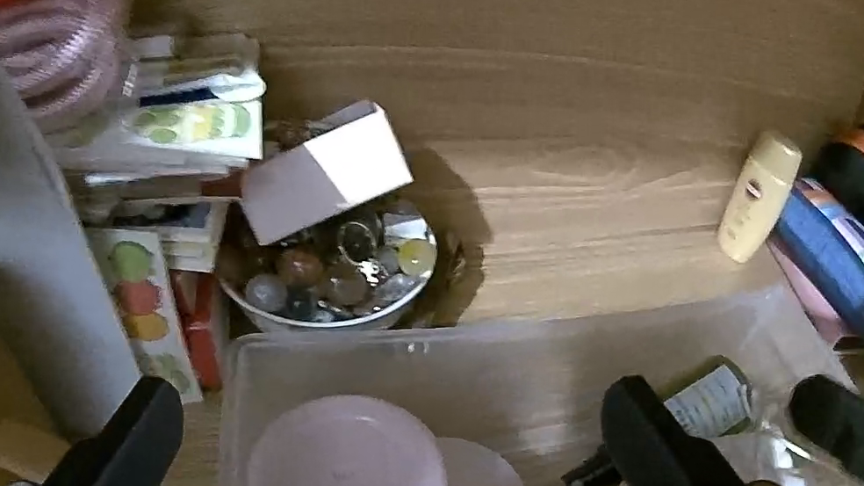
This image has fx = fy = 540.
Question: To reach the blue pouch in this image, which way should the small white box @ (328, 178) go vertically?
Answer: down

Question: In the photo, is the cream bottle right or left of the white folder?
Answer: right

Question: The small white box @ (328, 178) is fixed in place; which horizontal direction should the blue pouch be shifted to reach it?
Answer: left

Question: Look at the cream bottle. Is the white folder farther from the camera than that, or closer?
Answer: closer

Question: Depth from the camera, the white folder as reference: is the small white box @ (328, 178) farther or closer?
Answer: farther

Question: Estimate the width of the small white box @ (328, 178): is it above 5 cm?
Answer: Nope.

